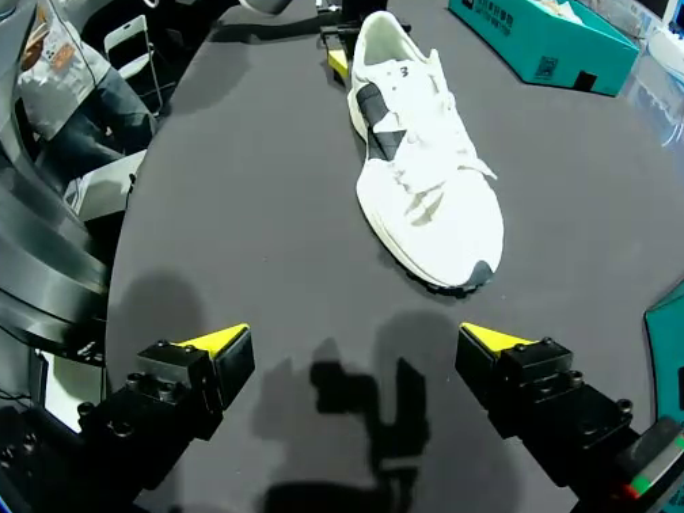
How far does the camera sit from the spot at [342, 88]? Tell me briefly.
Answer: Along the camera's viewing axis, the spot at [342, 88] is 13.9 in out.
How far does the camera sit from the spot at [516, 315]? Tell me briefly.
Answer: Along the camera's viewing axis, the spot at [516, 315] is 8.6 in out.
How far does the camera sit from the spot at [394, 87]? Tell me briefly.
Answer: Along the camera's viewing axis, the spot at [394, 87] is 8.5 in out.
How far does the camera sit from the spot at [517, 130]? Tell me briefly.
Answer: Along the camera's viewing axis, the spot at [517, 130] is 11.9 in out.
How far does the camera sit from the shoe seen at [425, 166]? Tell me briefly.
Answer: Along the camera's viewing axis, the shoe seen at [425, 166] is 7.8 in out.
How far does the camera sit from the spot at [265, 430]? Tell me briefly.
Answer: Along the camera's viewing axis, the spot at [265, 430] is 7.9 in out.
